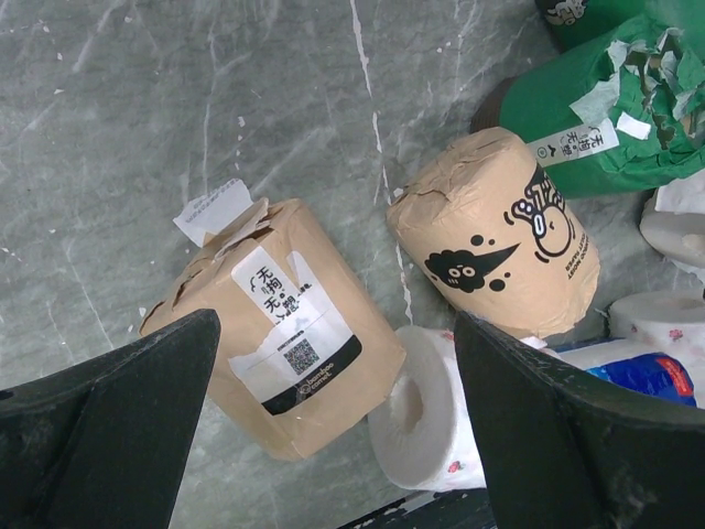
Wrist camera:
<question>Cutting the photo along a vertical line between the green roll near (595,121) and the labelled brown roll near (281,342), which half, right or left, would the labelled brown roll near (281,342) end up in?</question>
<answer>Left.</answer>
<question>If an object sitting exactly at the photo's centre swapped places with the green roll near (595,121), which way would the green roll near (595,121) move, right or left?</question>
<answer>Left.</answer>
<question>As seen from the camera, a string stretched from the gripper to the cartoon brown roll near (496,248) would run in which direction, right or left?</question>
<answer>Right.</answer>
